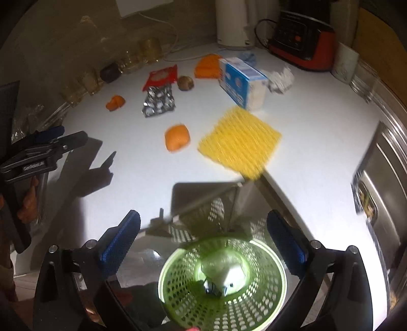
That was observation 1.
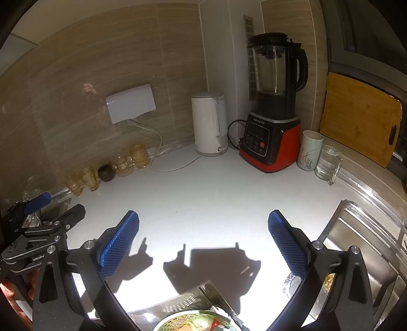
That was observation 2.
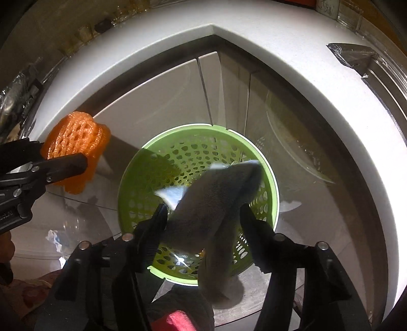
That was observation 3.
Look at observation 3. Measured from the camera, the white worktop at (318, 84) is 8.5 cm away.
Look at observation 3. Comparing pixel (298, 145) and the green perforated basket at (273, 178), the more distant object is the green perforated basket at (273, 178).
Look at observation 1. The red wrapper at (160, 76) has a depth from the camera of 36.1 cm.
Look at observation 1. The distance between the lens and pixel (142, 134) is 25.7 cm.
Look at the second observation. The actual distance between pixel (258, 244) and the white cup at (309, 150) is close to 37.6 cm.
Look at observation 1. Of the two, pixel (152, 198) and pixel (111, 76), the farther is pixel (111, 76).
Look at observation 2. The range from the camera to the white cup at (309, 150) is 46.7 cm.
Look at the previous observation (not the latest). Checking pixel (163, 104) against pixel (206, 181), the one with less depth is pixel (206, 181).
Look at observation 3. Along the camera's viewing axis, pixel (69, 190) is 10.6 cm out.
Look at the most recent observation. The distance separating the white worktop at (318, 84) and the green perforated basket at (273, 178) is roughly 15.7 cm.
